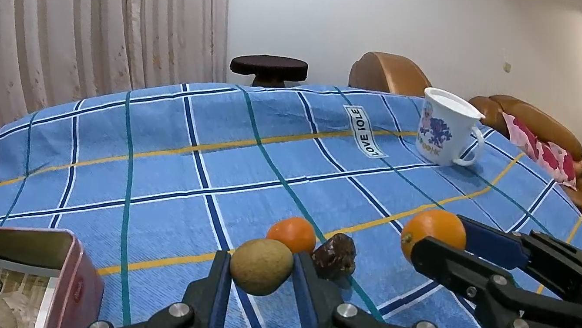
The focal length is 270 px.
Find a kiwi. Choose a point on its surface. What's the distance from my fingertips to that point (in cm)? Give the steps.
Where the fingertips would meet: pixel (258, 260), depth ≈ 13.1 cm
Kiwi: pixel (262, 262), depth ≈ 10.9 cm
Forward = object depth - fingertip depth = 10.9 - 13.1 = -2.2 cm
Right of the fingertips ≈ 0.2 cm
Down from the fingertips ≈ -0.5 cm
Total distance = sqrt(forward^2 + right^2 + down^2) = sqrt((-2.2)^2 + 0.2^2 + (-0.5)^2) = 2.3 cm
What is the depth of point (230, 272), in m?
0.110
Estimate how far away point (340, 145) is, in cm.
34.4
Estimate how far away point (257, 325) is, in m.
0.148
